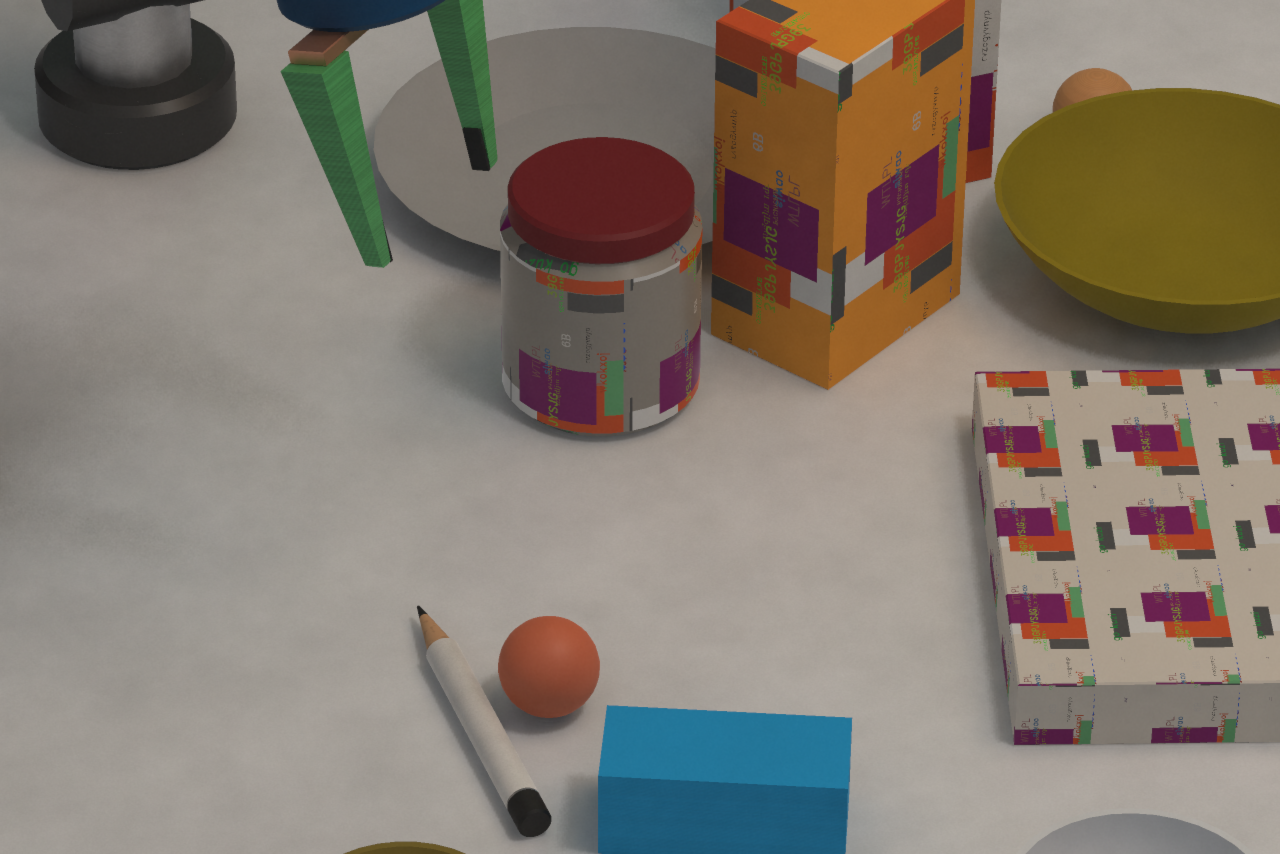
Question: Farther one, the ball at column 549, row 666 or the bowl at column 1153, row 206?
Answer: the bowl

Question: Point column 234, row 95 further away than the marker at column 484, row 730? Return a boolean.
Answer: true

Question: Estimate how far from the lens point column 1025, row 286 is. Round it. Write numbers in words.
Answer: two hundred twenty-three centimetres

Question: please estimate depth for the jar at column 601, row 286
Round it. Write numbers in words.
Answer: two hundred eight centimetres

